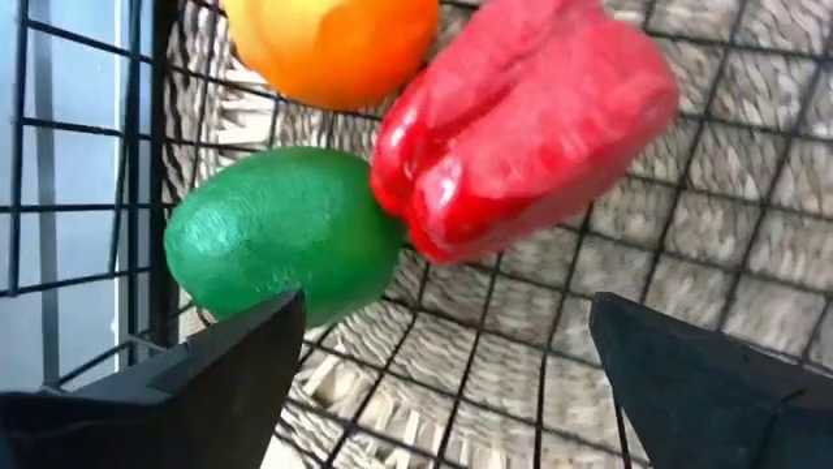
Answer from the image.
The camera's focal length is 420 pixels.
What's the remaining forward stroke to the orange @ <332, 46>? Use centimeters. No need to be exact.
4 centimeters
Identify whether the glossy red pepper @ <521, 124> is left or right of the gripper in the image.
right
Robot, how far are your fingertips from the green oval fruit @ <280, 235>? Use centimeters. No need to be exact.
6 centimeters
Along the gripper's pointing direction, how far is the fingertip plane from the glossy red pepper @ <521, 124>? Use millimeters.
13 millimeters
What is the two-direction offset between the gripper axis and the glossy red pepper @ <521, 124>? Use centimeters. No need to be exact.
right by 2 centimeters and up by 5 centimeters
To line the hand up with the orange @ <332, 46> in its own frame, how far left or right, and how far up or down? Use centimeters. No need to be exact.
left by 4 centimeters and up by 7 centimeters
